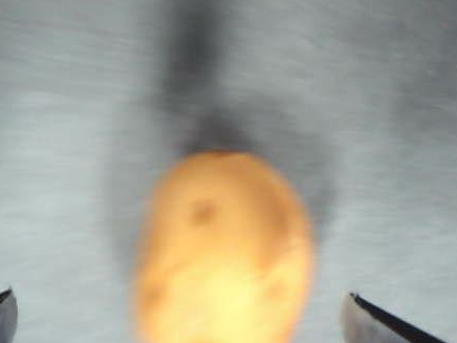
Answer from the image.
approach-axis distance from the gripper tips to the potato @ (224, 272) - 24 mm
the potato @ (224, 272) left/right of gripper - Right
